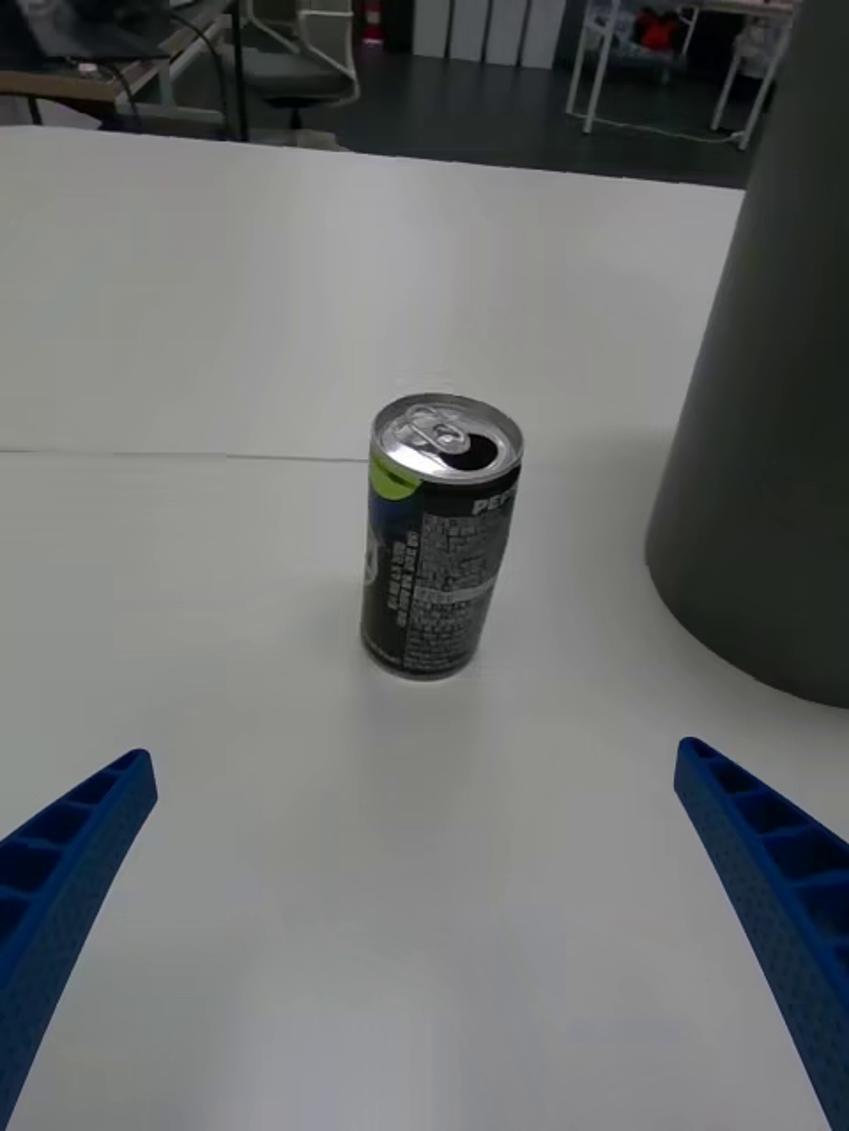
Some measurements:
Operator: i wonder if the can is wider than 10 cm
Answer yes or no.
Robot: No
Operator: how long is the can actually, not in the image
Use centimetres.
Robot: 11.4 cm
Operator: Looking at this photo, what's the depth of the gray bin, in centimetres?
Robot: 24.7 cm
